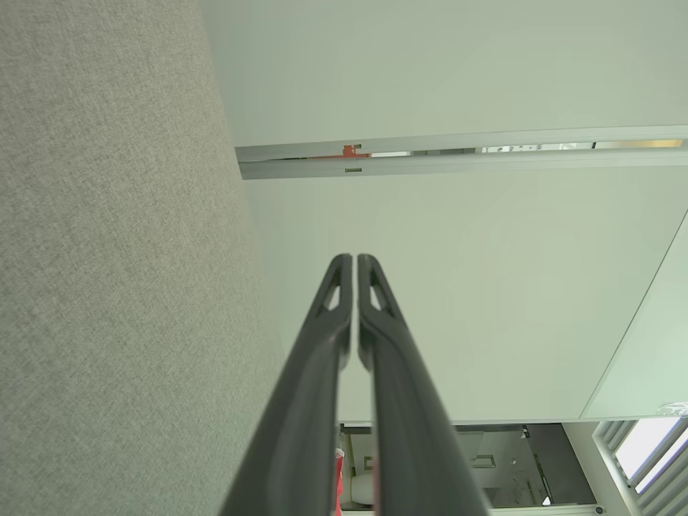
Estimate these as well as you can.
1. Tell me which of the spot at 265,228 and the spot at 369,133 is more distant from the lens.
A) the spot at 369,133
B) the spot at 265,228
B
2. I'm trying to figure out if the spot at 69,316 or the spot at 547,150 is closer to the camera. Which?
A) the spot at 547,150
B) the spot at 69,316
B
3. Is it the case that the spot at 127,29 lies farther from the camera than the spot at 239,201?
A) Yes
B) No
B
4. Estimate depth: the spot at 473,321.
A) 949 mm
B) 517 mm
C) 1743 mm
A
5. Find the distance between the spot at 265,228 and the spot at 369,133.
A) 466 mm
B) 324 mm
B
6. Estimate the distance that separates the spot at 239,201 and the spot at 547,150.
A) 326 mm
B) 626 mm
B
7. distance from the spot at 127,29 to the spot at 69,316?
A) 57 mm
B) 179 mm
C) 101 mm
B
